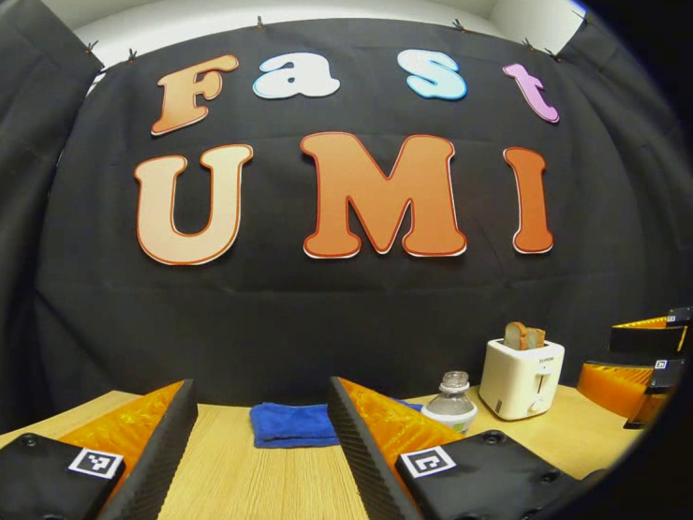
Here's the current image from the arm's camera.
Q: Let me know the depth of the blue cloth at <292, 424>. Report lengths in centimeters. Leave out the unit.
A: 45.5
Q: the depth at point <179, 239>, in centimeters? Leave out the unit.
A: 56.2
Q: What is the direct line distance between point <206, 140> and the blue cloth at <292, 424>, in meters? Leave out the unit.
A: 0.722
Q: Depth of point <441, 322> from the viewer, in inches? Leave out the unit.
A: 24.4
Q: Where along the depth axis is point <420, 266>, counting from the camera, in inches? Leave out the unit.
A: 24.1
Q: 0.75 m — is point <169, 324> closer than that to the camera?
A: yes
